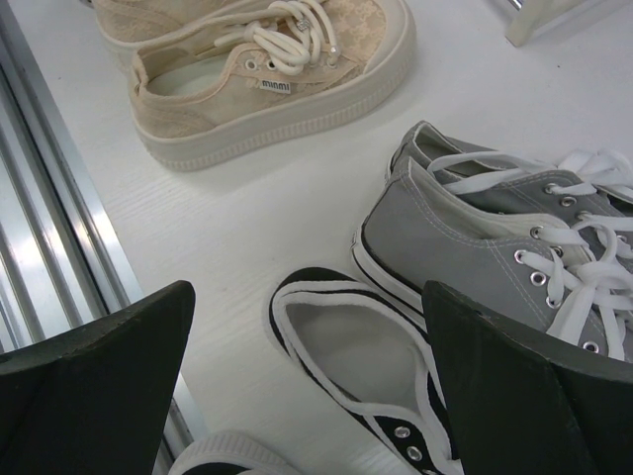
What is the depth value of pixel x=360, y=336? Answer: 29.0 cm
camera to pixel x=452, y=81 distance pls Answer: 35.1 cm
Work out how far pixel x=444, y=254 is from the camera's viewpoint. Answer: 23.8 cm
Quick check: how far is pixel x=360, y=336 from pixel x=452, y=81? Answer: 24.3 cm
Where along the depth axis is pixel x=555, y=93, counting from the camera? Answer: 34.6 cm
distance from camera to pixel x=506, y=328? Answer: 9.9 cm
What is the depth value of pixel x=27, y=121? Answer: 35.3 cm
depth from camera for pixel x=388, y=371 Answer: 28.5 cm
